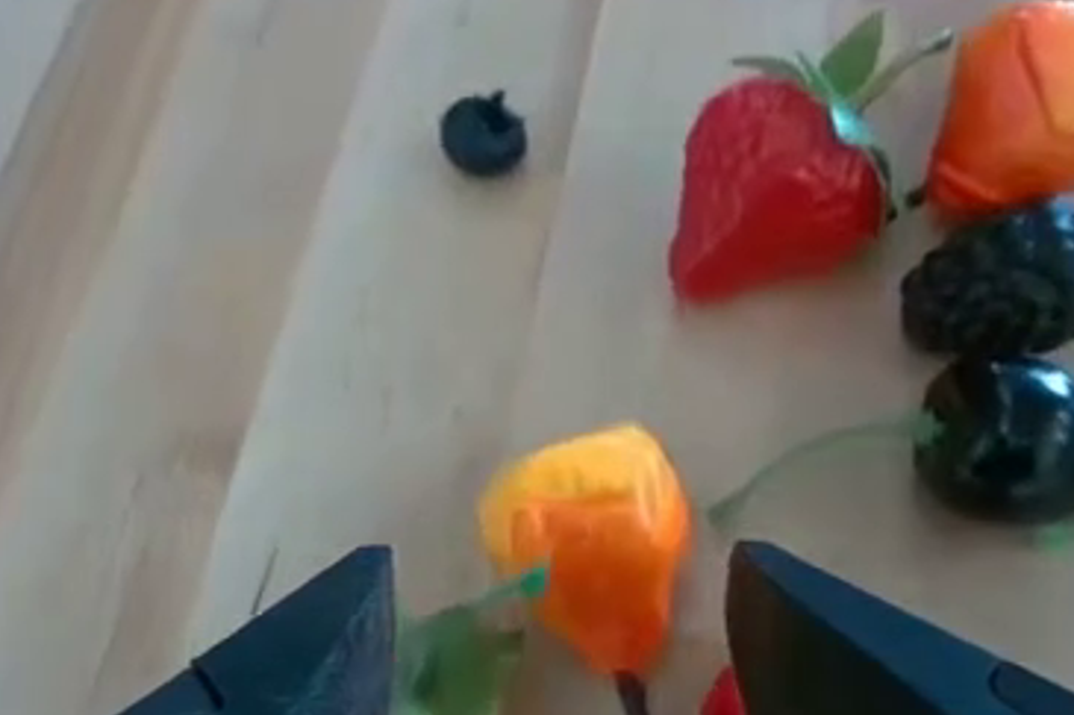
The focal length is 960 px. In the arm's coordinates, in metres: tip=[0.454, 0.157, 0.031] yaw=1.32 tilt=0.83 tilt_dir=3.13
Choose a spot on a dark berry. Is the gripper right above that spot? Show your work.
Dark berry: pixel (1004, 292)
Where the gripper would land: (608, 639)
Error right in the picture: about 0.058 m
Error up in the picture: about 0.047 m
Picture right, in the arm's axes = (cos(yaw), sin(yaw)) = (cos(1.32), sin(1.32)) = (0.248, 0.969)
Picture up, in the arm's axes = (-sin(yaw), cos(yaw)) = (-0.969, 0.248)
Move = error right * picture right + error up * picture up = 0.058 * (0.248, 0.969) + 0.047 * (-0.969, 0.248) = (-0.031, 0.068) m
Target = tip + move = (0.454, 0.157) + (-0.031, 0.068) = (0.423, 0.225) m
Distance to move = sqrt((-0.031)^2 + 0.068^2) = 0.075 m
Lined up (within 0.02 m)? 0.075 >= 0.02, so no
